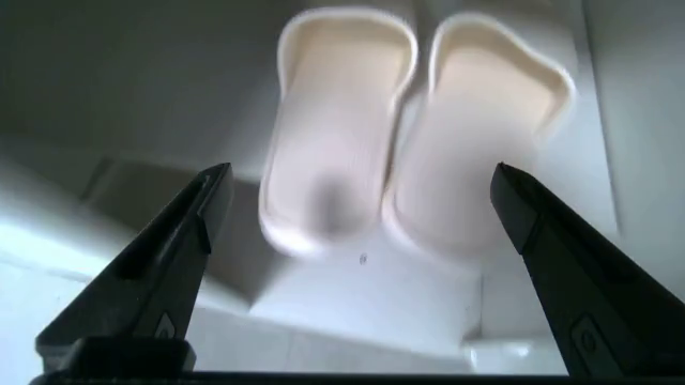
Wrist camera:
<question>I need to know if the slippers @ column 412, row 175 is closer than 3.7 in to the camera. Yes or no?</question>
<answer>No</answer>
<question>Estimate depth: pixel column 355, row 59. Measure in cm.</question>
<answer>22.0 cm</answer>
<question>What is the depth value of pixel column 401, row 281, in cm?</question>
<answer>41.7 cm</answer>
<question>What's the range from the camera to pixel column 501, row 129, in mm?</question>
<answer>224 mm</answer>
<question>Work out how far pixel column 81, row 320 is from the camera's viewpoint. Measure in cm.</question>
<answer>6.7 cm</answer>
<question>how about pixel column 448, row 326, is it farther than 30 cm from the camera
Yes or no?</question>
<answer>Yes</answer>
